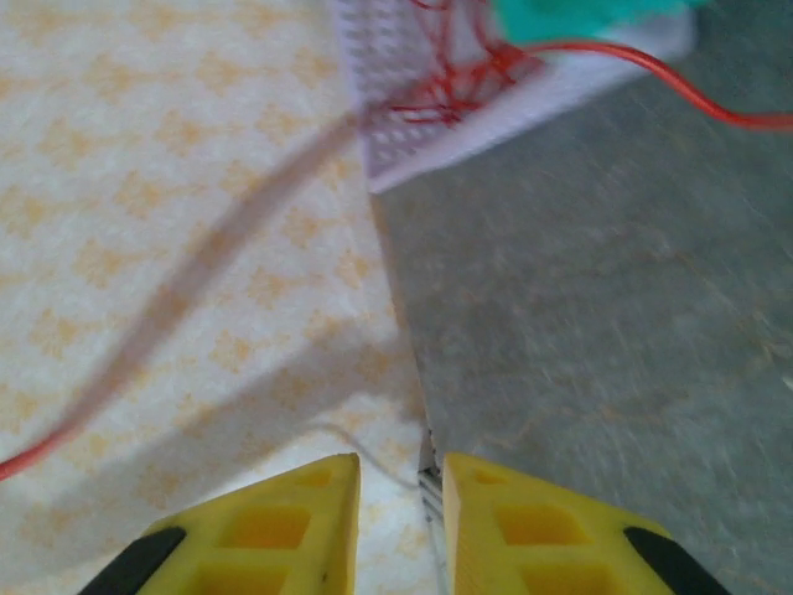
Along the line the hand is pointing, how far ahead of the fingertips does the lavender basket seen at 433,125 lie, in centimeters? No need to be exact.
~37 cm.

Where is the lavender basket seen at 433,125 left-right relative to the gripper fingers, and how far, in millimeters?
Right: 26 mm.

